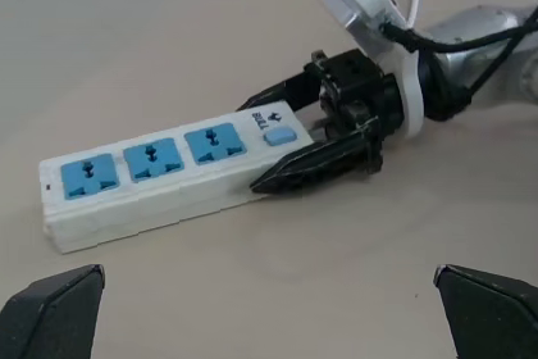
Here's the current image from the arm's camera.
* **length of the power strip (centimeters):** 16.8
